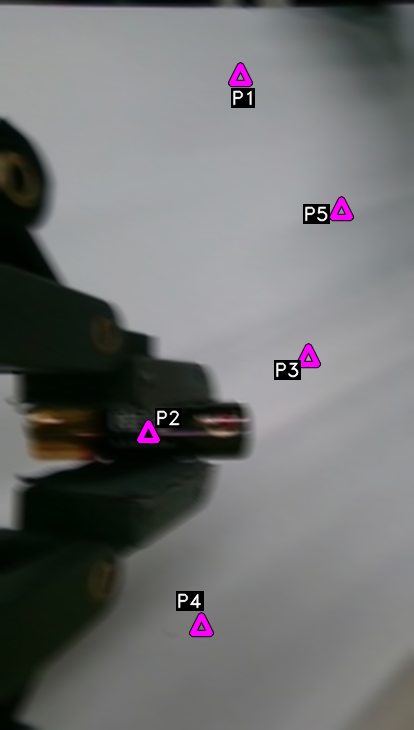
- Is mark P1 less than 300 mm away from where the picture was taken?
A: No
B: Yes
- B
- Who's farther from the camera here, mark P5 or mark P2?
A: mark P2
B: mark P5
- B
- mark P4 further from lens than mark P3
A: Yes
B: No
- B
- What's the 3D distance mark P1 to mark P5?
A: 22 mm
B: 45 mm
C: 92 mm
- C
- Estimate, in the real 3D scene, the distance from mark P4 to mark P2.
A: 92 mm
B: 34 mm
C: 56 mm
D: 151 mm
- A
